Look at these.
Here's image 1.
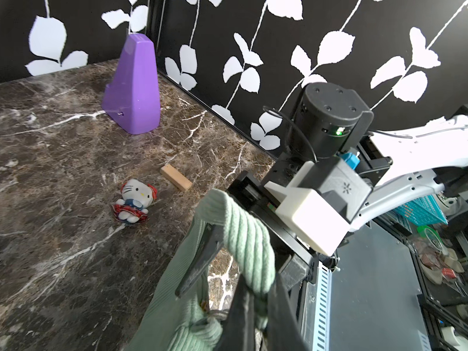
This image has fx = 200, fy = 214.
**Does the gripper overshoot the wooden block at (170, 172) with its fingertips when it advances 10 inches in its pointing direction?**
No

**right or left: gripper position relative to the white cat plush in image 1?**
right

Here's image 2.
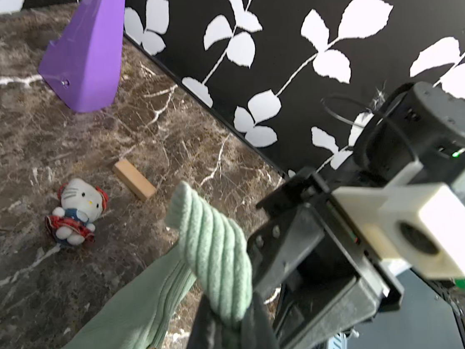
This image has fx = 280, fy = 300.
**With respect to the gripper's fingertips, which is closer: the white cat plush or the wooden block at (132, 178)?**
white cat plush

